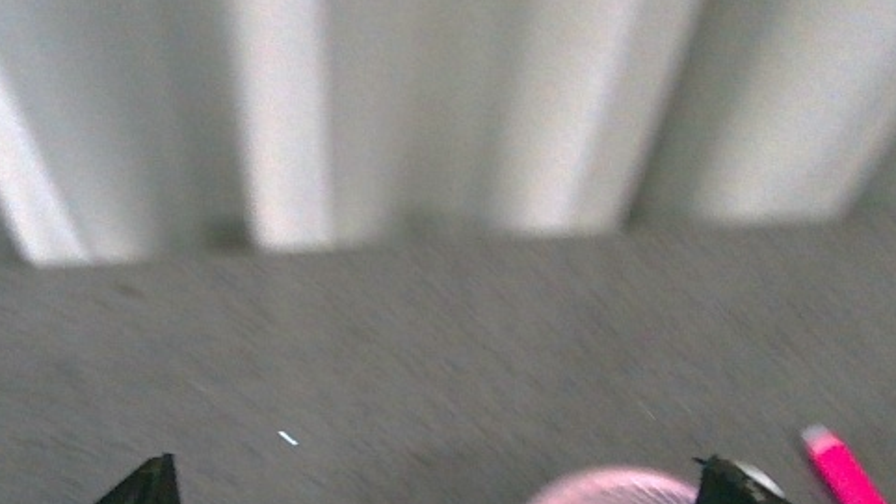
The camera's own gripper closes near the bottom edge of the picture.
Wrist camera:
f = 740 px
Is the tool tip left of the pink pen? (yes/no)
yes
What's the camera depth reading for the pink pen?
around 14.8 inches
